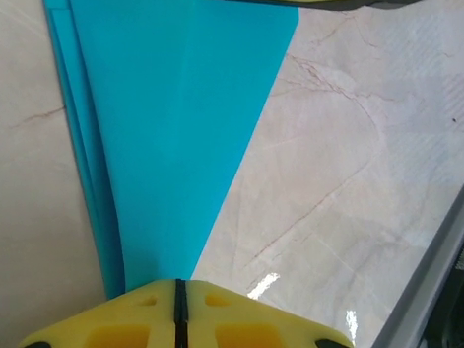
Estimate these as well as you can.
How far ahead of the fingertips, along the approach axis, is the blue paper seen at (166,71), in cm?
2.4 cm from the fingertips.

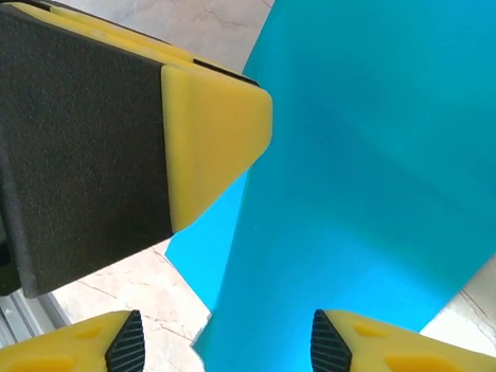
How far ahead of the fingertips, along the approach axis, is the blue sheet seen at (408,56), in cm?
4.7 cm from the fingertips.

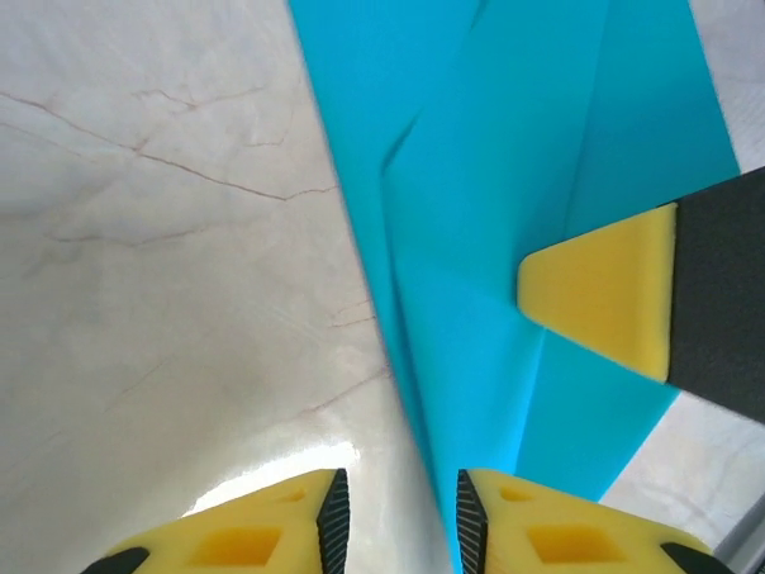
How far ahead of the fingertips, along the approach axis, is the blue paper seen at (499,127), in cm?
7.5 cm from the fingertips.

